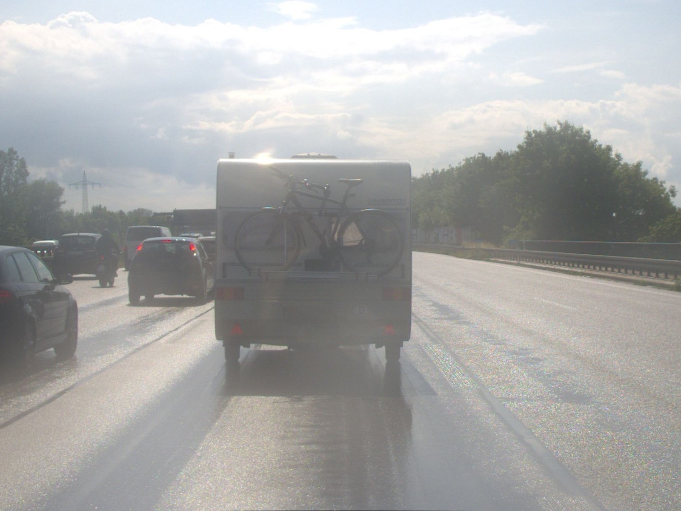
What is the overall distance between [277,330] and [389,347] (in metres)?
1.29

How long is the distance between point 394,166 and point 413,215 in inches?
23.4

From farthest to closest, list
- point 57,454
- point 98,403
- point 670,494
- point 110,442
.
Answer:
point 98,403, point 110,442, point 57,454, point 670,494

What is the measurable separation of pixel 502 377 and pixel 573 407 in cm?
287

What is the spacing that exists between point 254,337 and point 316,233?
4.21 feet

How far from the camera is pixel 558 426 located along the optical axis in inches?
461

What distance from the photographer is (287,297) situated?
15.5m

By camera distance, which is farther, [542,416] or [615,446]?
[542,416]

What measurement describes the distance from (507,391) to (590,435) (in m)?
2.99

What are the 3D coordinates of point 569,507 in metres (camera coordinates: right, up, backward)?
(1.27, -1.39, -8.12)

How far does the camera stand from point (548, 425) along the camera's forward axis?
1173 centimetres

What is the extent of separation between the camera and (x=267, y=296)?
1550 cm

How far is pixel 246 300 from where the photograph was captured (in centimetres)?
1541

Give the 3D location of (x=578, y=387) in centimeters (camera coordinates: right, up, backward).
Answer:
(239, -132, -1469)

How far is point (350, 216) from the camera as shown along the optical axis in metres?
15.3

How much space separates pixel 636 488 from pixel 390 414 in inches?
270

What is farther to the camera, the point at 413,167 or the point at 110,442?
the point at 413,167

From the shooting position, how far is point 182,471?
9.23 metres

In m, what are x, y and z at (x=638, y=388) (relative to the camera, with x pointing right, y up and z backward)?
(2.96, -1.31, -14.50)

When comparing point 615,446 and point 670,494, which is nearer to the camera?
point 670,494

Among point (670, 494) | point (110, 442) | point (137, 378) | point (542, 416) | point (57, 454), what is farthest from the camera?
point (137, 378)

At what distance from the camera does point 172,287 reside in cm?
3158

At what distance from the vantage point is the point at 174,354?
60.3ft
